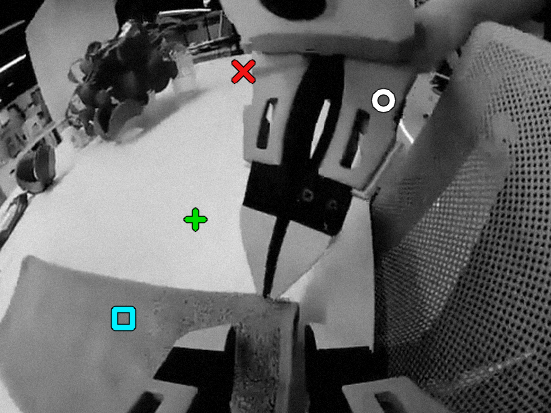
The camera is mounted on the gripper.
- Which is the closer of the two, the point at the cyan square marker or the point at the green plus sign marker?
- The point at the cyan square marker
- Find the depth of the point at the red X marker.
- 31.2 in
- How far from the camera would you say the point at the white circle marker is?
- 3.3 in
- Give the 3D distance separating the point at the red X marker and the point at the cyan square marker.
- 34.7 in
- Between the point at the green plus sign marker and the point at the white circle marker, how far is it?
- 7.7 in
